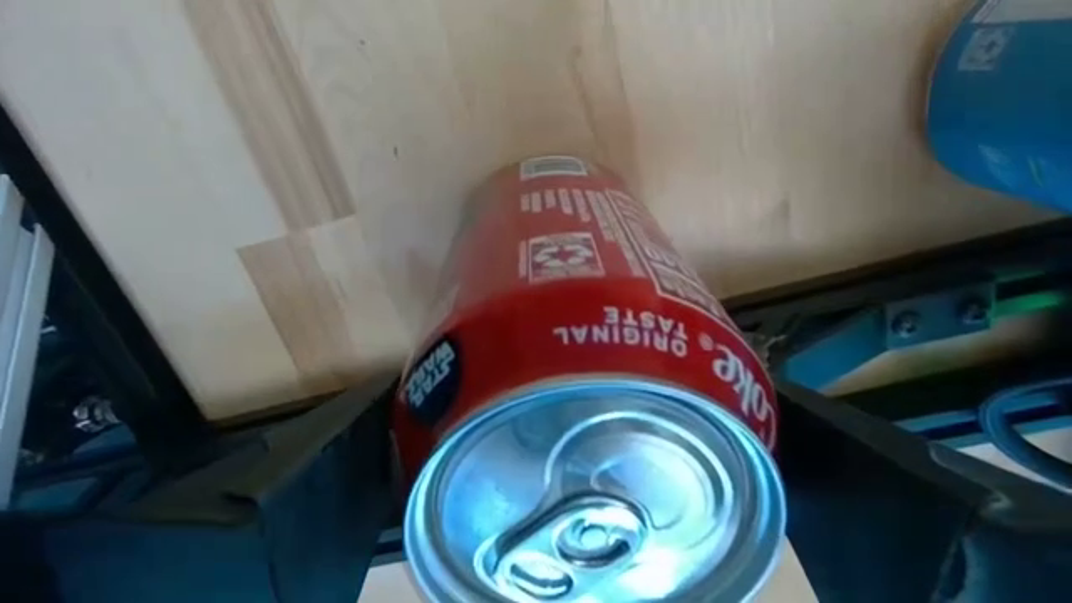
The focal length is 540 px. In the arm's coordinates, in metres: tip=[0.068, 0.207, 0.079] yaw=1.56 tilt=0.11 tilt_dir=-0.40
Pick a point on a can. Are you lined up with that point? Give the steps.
Can: at (587, 411)
Going straight down, the gripper lands at: (586, 393)
Gap right in the picture: about -0.002 m
Gap up in the picture: about 0.019 m (as if seen from straight overhead; perspective puts the point's pixel below the landing spot)
Picture right, in the arm's axes = (cos(yaw), sin(yaw)) = (cos(1.56), sin(1.56)) = (0.011, 1.000)
Picture up, in the arm's axes = (-sin(yaw), cos(yaw)) = (-1.000, 0.011)
Move = gap right * picture right + gap up * picture up = -0.002 * (0.011, 1.000) + 0.019 * (-1.000, 0.011) = (-0.019, -0.002) m
Goal = tip + move = (0.068, 0.207) + (-0.019, -0.002) = (0.049, 0.205) m
Distance to move = sqrt((-0.019)^2 + (-0.002)^2) = 0.019 m
Lined up (within 0.02 m)? 0.019 < 0.02, so yes
